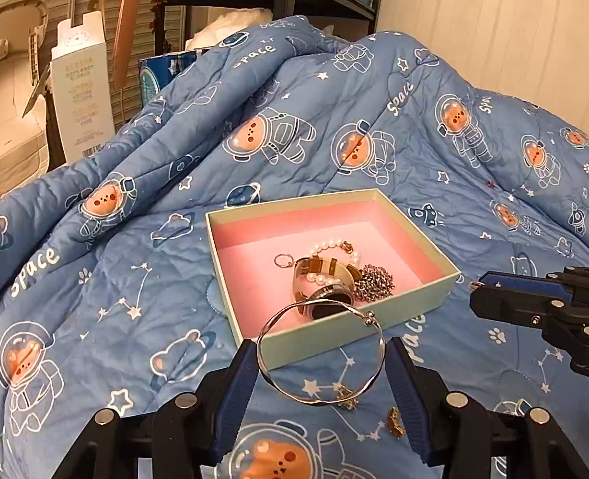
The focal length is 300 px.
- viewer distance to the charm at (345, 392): 19.1 centimetres
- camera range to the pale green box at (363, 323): 21.3 centimetres
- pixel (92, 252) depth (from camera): 28.0 centimetres
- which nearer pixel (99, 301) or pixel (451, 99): pixel (99, 301)
